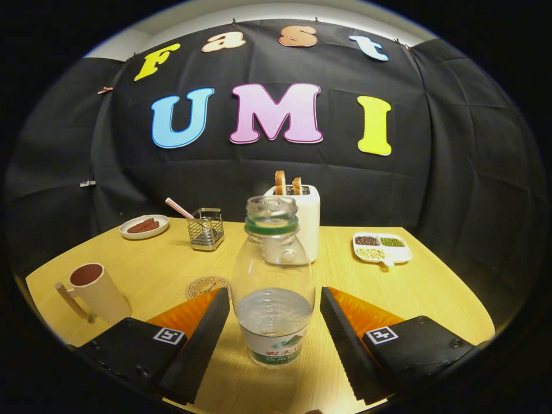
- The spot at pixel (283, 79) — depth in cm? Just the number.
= 61.2
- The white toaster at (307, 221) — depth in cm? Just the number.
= 35.8
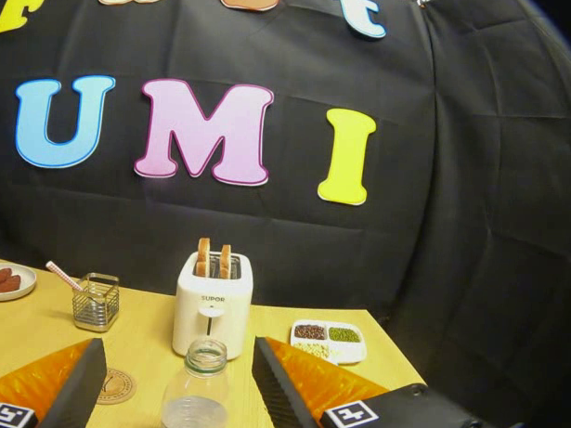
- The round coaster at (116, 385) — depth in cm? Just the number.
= 30.8
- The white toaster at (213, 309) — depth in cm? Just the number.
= 42.9
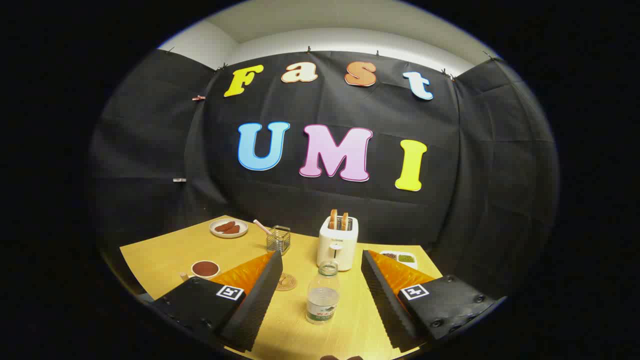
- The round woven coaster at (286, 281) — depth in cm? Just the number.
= 38.1
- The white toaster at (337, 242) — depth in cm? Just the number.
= 46.1
